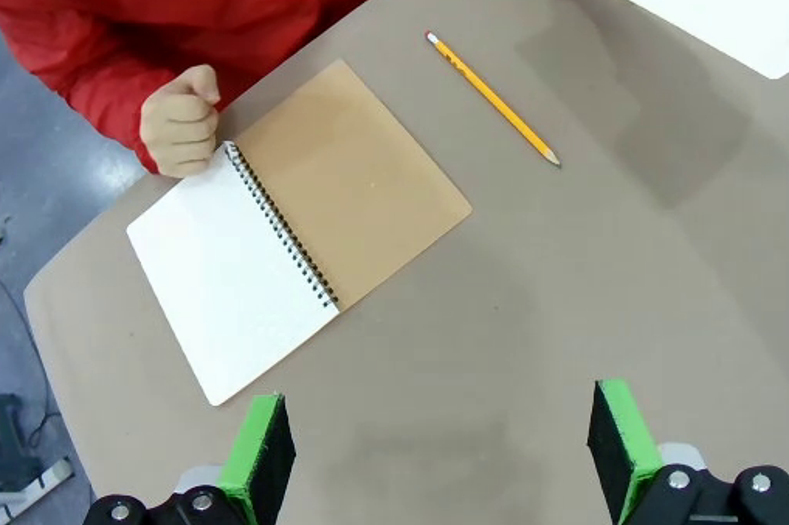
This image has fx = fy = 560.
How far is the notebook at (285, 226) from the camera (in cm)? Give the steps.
Actual size ≈ 28.2 cm
Endpoints: (166, 318), (407, 133)
Apparent size = √((407 - 166)² + (318 - 133)²) = 304 px
Distance from the camera = focal length · actual size / apparent size = 560 · 28.2 / 304 = 51.9 cm
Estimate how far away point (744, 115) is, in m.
0.412
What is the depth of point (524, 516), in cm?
37.0
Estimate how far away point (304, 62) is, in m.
0.546
